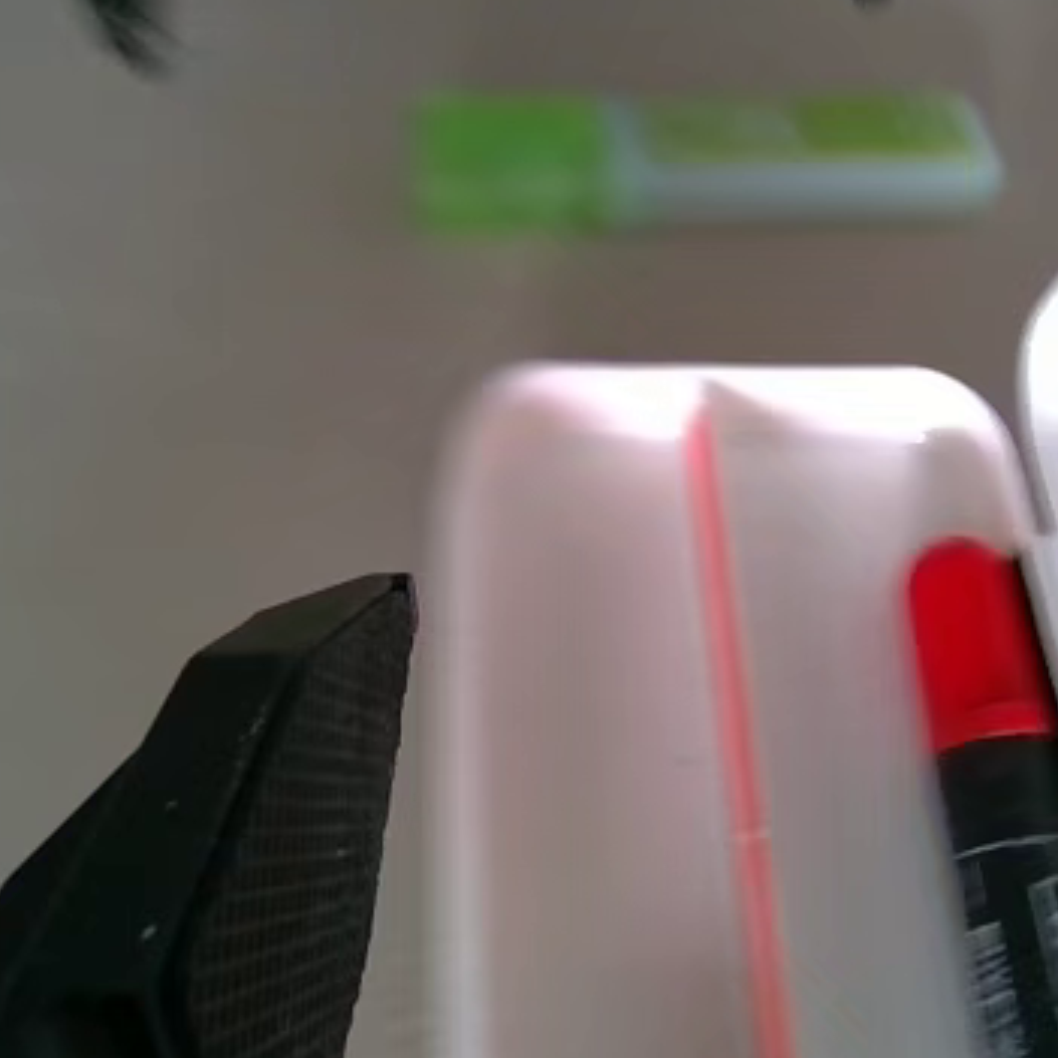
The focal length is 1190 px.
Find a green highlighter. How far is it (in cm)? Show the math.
Pixel: (504, 161)
Opposite edges: (414, 165), (999, 165)
Apparent span = 999 − 414 = 585 px
Real span ≈ 11.1 cm
Distance = focal length × real span ÷ apparent span = 1190 × 11.1 ÷ 585 = 22.6 cm
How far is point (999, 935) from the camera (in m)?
0.16
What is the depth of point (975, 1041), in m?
0.16
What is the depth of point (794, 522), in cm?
19.1
